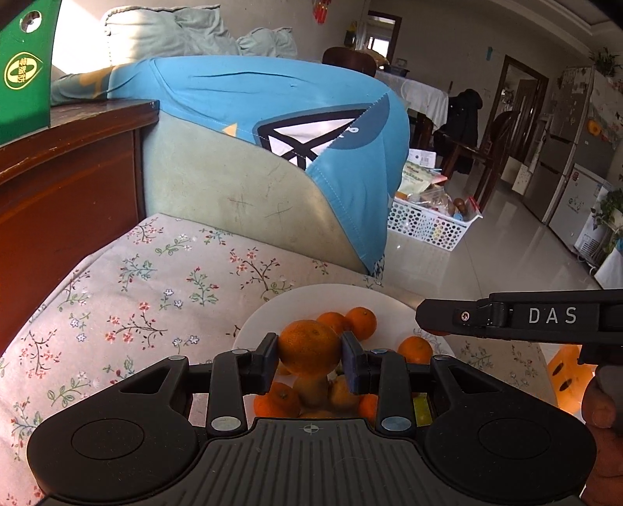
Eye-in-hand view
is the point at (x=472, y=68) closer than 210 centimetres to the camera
no

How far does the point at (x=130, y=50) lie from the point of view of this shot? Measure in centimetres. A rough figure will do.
~34 centimetres

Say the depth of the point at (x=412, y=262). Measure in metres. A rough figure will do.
~1.09 metres

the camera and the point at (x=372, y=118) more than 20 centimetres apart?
yes

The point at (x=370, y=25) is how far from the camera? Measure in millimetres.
~3218 millimetres

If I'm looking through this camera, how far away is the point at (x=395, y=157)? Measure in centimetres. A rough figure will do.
~27 centimetres

